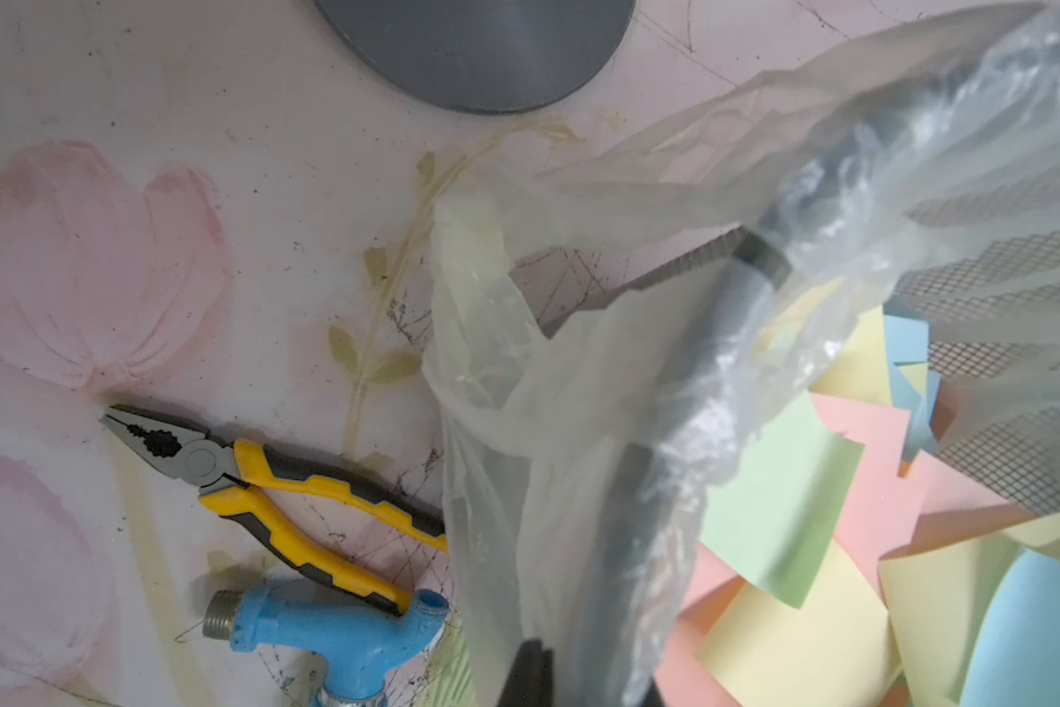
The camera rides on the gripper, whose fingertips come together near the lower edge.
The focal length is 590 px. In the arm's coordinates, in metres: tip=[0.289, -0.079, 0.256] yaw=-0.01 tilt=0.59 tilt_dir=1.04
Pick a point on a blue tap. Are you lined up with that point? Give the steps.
Blue tap: pixel (332, 644)
Going straight down, the gripper lands at: (446, 468)
Error right in the image ≈ -0.051 m
Error up in the image ≈ -0.081 m
Image right, in the arm's axes = (cos(yaw), sin(yaw)) = (cos(-0.01), sin(-0.01)) = (1.000, -0.010)
Image up, in the arm's axes = (-sin(yaw), cos(yaw)) = (0.010, 1.000)
Move = error right · image right + error up · image up = -0.051 · (1.000, -0.010) + (-0.081) · (0.010, 1.000) = (-0.052, -0.080) m
New position = tip + move = (0.289, -0.079) + (-0.052, -0.080) = (0.237, -0.159) m
Length of the move = √((-0.052)² + (-0.080)²) = 0.095 m
Lined up (within 0.02 m)? 0.095 ≥ 0.02, so no
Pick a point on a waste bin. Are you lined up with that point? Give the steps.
Waste bin: pixel (739, 266)
Going straight down, the gripper lands at: (446, 468)
Error right in the image ≈ 0.017 m
Error up in the image ≈ 0.059 m
Image right, in the arm's axes = (cos(yaw), sin(yaw)) = (cos(-0.01), sin(-0.01)) = (1.000, -0.010)
Image up, in the arm's axes = (-sin(yaw), cos(yaw)) = (0.010, 1.000)
Move = error right · image right + error up · image up = 0.017 · (1.000, -0.010) + 0.059 · (0.010, 1.000) = (0.018, 0.059) m
New position = tip + move = (0.289, -0.079) + (0.018, 0.059) = (0.307, -0.020) m
Length of the move = √(0.018² + 0.059²) = 0.062 m
Lined up (within 0.02 m)? 0.062 ≥ 0.02, so no
